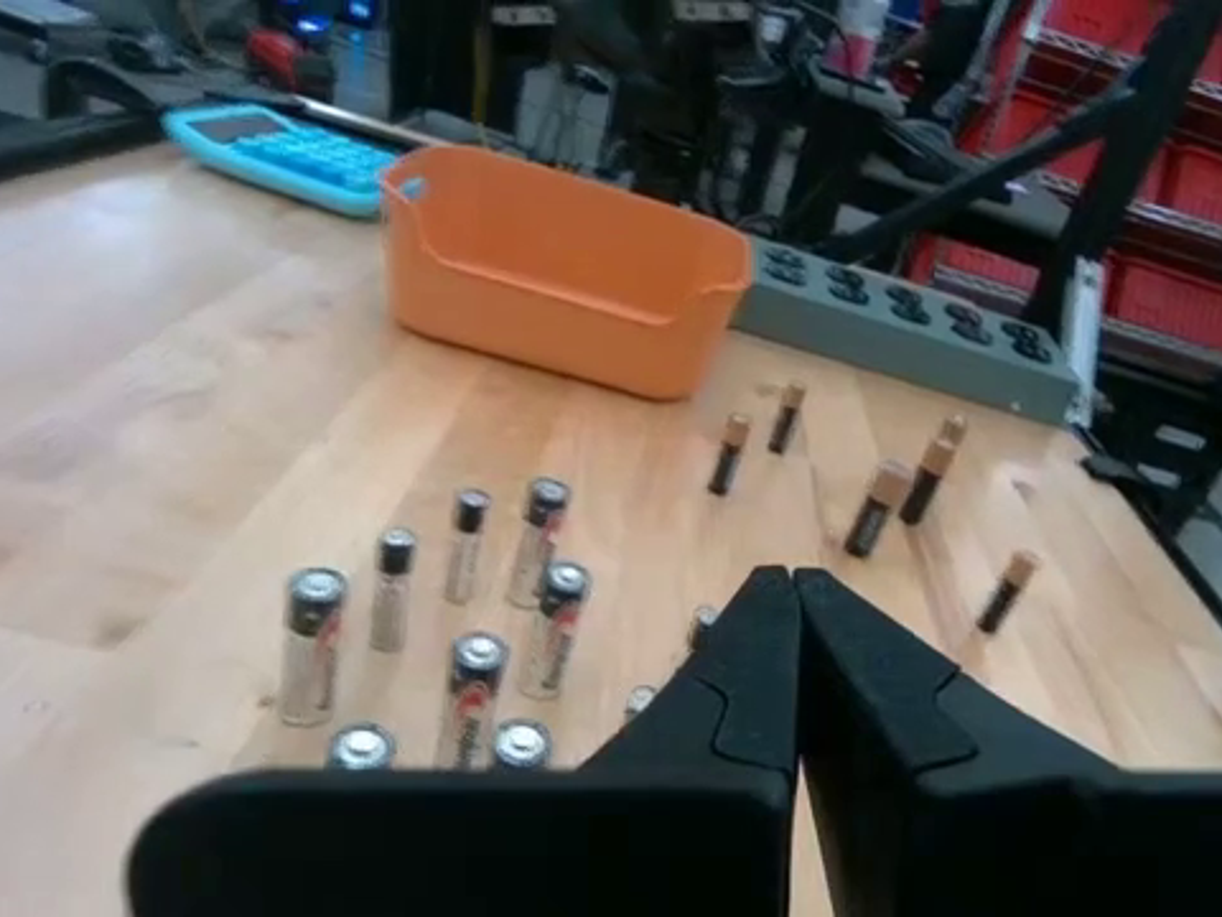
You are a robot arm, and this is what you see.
Question: Is the orange tray at (543, 245) more than 8cm wide from edge to edge?
Answer: yes

Question: Along the camera's depth axis, is the silver battery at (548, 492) farther or closer than the orange tray at (543, 245)?
Answer: closer

Question: What vertical direction in the picture is the orange tray at (543, 245) from the silver battery, up or down?
Answer: up

